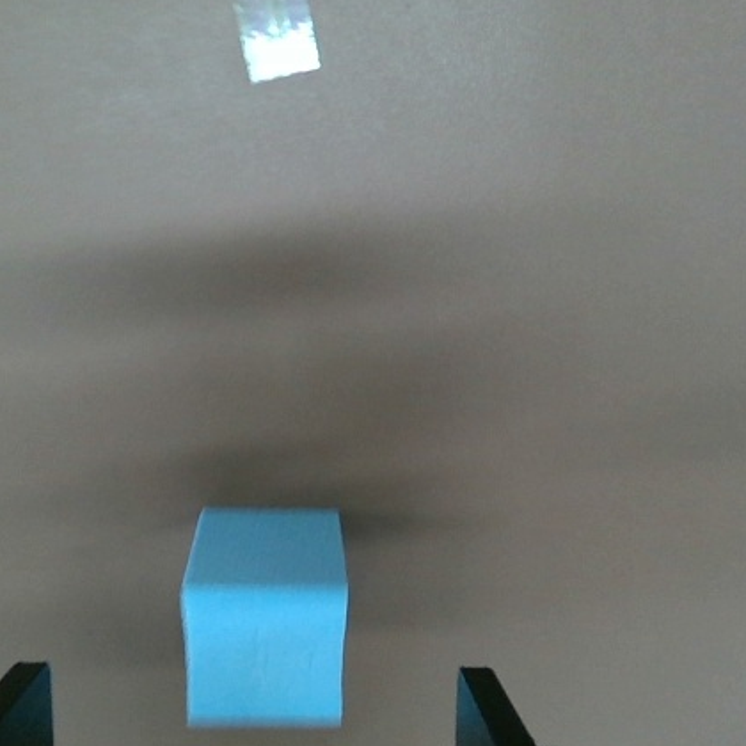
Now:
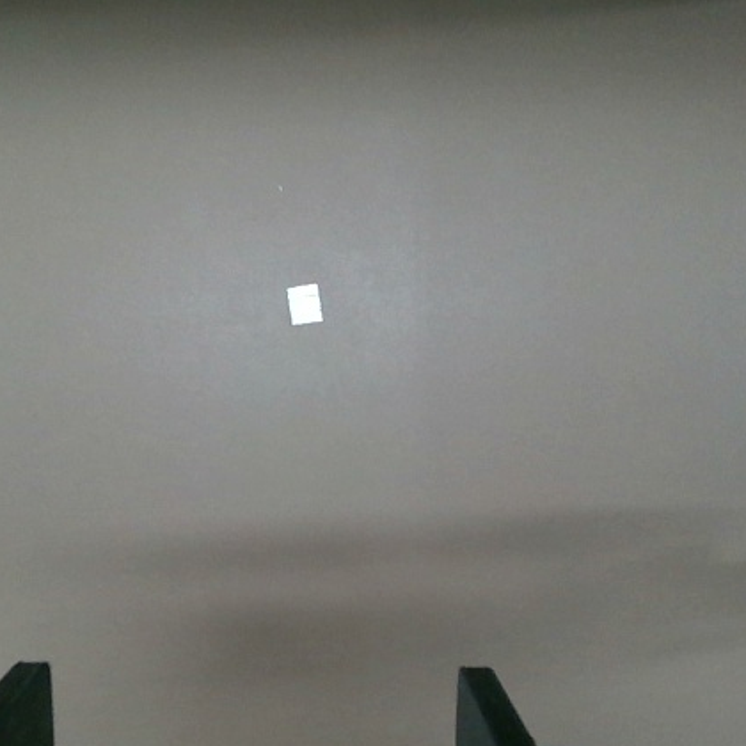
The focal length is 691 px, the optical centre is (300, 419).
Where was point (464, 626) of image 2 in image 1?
[591, 624]
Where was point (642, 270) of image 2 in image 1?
out of view
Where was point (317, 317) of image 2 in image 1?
[308, 61]
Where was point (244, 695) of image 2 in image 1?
out of view
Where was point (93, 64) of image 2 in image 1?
out of view
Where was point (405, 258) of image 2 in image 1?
out of view
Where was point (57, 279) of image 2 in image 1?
out of view
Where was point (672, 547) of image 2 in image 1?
out of view
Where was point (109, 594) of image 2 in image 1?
out of view
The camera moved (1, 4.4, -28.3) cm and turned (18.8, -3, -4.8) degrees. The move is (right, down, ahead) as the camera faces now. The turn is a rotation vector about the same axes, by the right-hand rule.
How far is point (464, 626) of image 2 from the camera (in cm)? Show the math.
In image 1: (591, 624)
Lens distortion: small
Corrected for the turn = (591, 624) rotated by (-18.8, 3, 4.8) degrees = (661, 952)
Parallax in y = 952 − 626 = 326 px
Pixels from centre = 952 − 419 = 533 px
Depth = (focal length × move down − pixels from centre × move ahead) / parallax = (691 × 4.4 − 533 × (-28.3)) / 326 = (3040.4 − (-15083.9)) / 326 = 18124.3 / 326 = 55.6 cm
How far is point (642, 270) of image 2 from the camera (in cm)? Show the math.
In image 1: out of view, so can't triangulate
Depth by eye ≈ 53.7 cm
